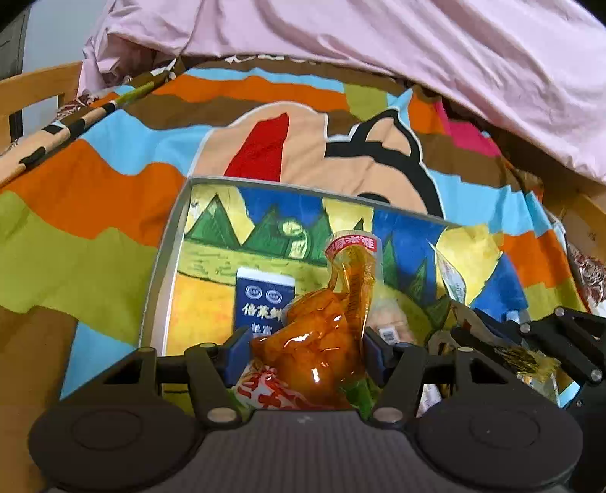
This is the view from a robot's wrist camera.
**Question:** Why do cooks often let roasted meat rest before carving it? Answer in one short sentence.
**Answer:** Resting helps the meat keep more of its juices when it is cut.

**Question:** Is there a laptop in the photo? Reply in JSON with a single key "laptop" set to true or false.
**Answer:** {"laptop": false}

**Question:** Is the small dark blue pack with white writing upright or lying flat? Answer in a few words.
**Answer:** Standing upright

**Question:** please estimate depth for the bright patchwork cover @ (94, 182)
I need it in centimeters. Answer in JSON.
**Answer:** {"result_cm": 19.4}

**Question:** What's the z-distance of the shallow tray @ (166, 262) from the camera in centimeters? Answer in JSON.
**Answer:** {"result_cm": 17.8}

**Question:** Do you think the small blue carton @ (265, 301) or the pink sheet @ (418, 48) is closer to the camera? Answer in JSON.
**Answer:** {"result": "small blue carton"}

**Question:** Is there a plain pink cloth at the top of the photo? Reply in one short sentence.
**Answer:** Yes, a plain pink cloth hangs across the top.

